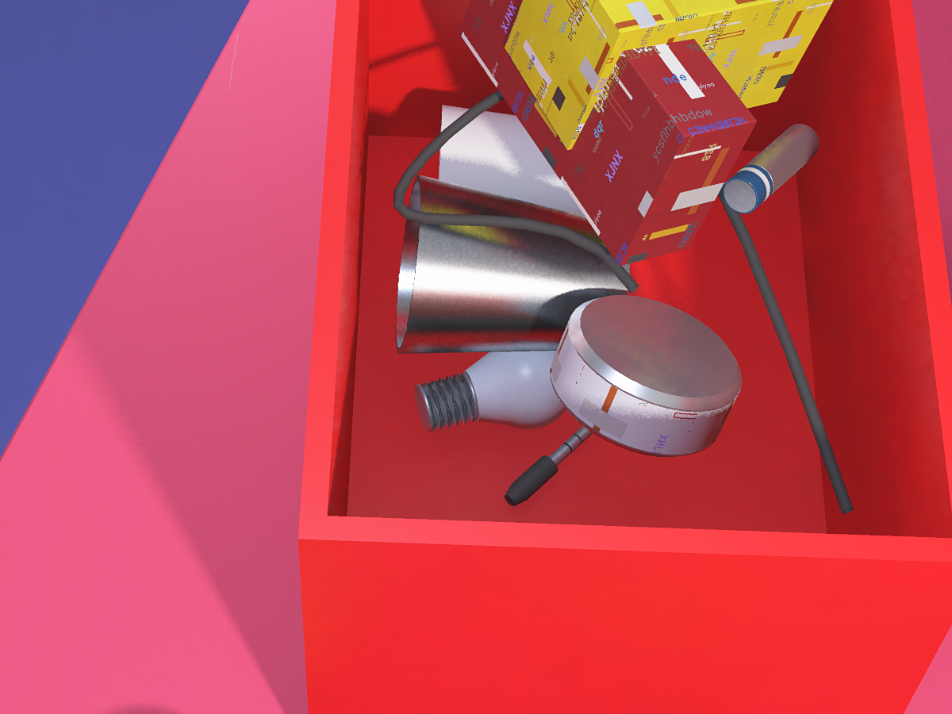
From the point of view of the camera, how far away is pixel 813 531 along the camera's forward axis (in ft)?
3.419

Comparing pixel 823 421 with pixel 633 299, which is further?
pixel 823 421

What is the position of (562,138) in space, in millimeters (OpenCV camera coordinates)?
(39, -100, 954)

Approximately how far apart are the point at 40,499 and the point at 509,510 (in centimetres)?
23.3

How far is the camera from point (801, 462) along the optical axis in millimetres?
1064

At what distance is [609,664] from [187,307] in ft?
1.136

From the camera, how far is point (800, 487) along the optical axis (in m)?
1.056

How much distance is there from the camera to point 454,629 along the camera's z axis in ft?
2.779

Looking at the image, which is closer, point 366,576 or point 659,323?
point 366,576

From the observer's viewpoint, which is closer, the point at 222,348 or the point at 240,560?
the point at 240,560

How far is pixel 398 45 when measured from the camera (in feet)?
3.620

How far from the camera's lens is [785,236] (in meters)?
1.141

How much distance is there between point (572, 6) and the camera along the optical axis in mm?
919

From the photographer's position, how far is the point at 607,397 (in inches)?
36.73

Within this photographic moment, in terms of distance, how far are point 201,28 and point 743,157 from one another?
1.134m

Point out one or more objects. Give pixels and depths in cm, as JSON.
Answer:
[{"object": "box", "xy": [631, 136], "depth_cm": 91.3}]

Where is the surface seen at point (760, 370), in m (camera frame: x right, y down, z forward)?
(0.149, 0.007, 1.093)

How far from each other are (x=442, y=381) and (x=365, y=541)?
26.3 cm
